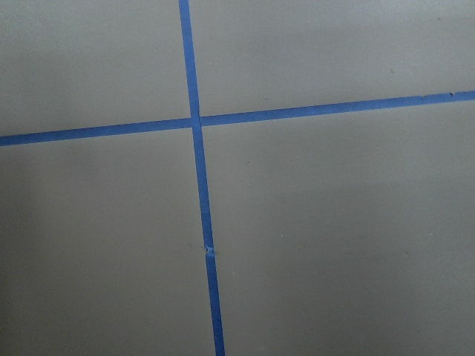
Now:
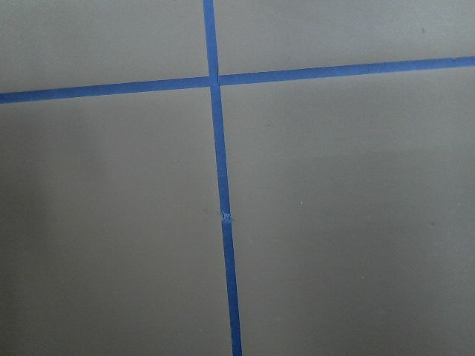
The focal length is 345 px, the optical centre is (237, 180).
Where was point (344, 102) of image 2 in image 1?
[319, 140]
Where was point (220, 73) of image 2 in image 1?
[201, 115]
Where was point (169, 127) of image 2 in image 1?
[154, 166]
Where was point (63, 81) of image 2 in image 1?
[52, 125]
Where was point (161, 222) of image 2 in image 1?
[147, 257]
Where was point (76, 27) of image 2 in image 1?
[64, 74]
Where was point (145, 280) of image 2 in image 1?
[132, 313]
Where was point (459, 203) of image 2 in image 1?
[431, 233]
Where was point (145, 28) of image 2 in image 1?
[129, 74]
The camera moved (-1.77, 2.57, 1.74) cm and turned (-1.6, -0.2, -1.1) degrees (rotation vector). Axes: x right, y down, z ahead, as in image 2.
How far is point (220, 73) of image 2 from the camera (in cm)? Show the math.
In image 1: (201, 115)
Lens distortion: small
Corrected for the turn = (201, 115) rotated by (1.6, 0.2, 1.1) degrees = (203, 104)
Parallax in y = 104 − 73 = 31 px
Pixels from centre = 104 − 180 = -76 px
Depth = (focal length × move down − pixels from centre × move ahead) / parallax = (345 × 2.57 − (-76) × 1.74) / 31 = (886.65 − (-132.24)) / 31 = 1018.89 / 31 = 32.9 cm
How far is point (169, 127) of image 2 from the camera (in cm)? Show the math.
In image 1: (154, 166)
Lens distortion: small
Corrected for the turn = (154, 166) rotated by (1.6, 0.2, 1.1) degrees = (156, 155)
Parallax in y = 155 − 127 = 28 px
Pixels from centre = 155 − 180 = -25 px
Depth = (focal length × move down − pixels from centre × move ahead) / parallax = (345 × 2.57 − (-25) × 1.74) / 28 = (886.65 − (-43.5)) / 28 = 930.15 / 28 = 33.2 cm
